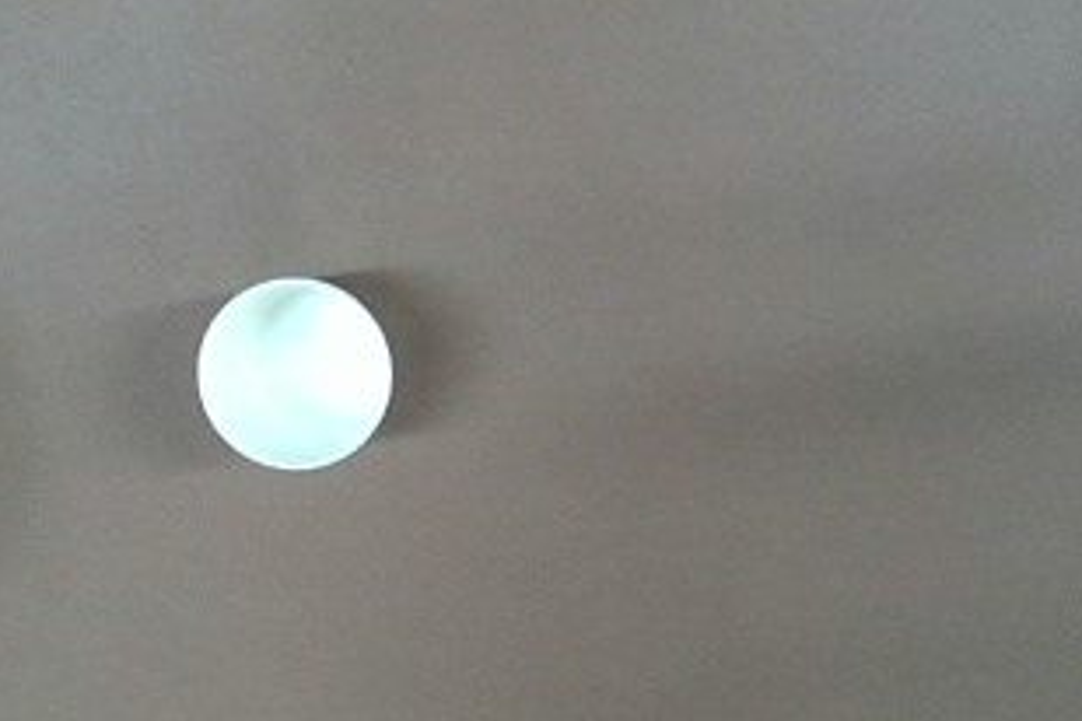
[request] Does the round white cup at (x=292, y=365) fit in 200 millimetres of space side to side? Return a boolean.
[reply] true
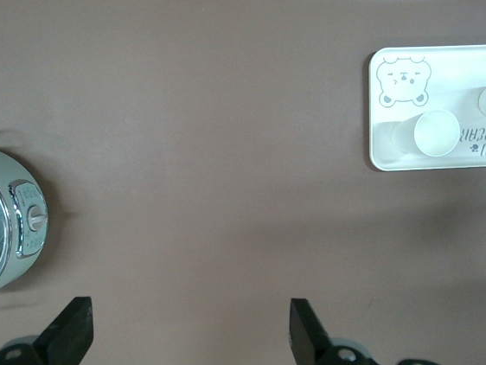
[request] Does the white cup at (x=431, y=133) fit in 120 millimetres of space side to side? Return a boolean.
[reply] true
